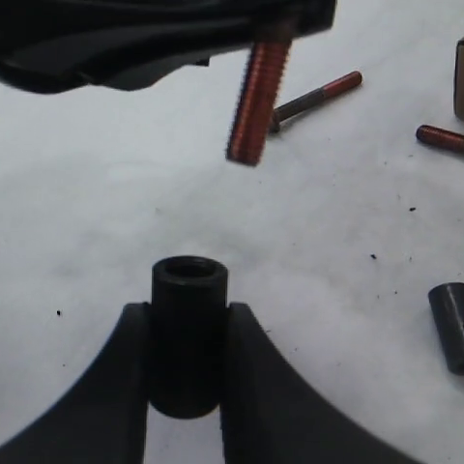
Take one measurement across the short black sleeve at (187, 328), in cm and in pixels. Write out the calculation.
True size ≈ 3.7 cm
Edges: (185, 418), (189, 256)
Size in pixels = √((189 − 185)² + (418 − 256)²) = 162 px
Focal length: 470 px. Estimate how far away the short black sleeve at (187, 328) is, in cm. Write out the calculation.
Depth = focal length × true size ÷ size in pixels = 470 × 3.7 ÷ 162 = 10.7 cm
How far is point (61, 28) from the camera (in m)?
0.113
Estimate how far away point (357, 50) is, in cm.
35.0
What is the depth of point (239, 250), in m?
0.273
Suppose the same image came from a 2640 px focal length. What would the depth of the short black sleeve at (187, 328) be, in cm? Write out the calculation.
Depth = focal length × true size ÷ size in pixels = 2640 × 3.7 ÷ 162 = 60.3 cm
